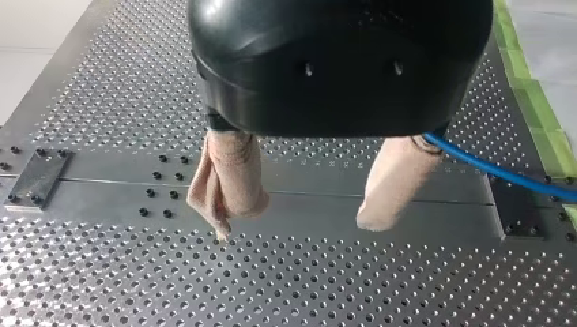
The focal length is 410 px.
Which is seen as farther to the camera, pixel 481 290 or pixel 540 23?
pixel 540 23

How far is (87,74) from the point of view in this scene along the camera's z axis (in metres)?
0.697

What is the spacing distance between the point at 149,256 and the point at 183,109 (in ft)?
0.834

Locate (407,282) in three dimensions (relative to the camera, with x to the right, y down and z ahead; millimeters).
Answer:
(130, 120, 470)

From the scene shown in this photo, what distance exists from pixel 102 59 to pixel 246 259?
0.474m

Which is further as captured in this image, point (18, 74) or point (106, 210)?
point (18, 74)

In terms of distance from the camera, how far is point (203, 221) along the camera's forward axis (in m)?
0.517

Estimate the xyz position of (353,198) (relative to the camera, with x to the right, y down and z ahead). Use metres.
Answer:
(0.079, 0.029, 0.541)

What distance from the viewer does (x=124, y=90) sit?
2.204 feet

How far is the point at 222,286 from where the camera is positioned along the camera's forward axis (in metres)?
0.463

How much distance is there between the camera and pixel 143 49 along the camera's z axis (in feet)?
2.433

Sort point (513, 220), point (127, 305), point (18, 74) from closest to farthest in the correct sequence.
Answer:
point (127, 305) → point (513, 220) → point (18, 74)

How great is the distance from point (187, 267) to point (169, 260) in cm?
2.4

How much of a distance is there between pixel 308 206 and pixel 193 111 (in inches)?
9.82

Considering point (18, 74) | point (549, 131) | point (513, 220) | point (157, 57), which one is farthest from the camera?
point (18, 74)

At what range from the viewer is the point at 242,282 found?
46.7 centimetres

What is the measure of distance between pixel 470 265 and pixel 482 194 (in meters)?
0.110

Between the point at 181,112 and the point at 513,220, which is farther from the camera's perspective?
the point at 181,112

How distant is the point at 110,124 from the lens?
0.623 metres

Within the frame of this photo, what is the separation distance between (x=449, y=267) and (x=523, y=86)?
15.02 inches

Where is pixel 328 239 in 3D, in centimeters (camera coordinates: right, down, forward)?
(4.3, 7.6, 50.3)

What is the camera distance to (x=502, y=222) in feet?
1.684

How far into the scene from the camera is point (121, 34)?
769 millimetres
